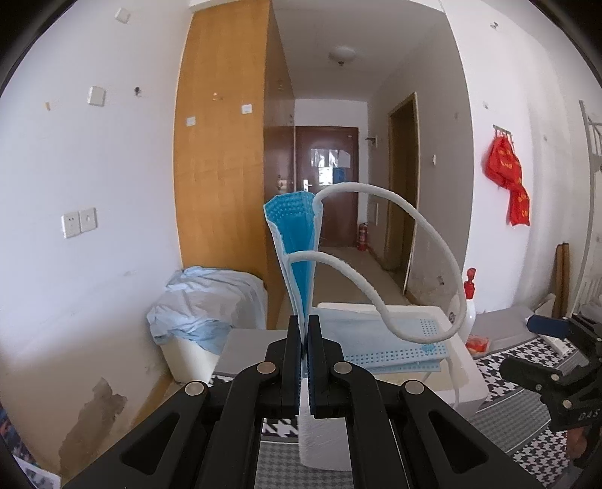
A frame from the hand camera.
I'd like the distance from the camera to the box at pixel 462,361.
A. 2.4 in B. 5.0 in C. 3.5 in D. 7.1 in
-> D.
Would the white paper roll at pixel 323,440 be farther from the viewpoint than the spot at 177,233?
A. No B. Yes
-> A.
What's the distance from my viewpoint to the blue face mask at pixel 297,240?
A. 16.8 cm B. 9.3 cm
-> B.
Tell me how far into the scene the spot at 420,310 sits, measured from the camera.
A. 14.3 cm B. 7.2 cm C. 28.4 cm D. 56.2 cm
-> C.
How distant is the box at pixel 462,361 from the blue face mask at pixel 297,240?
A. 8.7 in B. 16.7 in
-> A.
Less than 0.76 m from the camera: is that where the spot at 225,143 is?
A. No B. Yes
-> A.
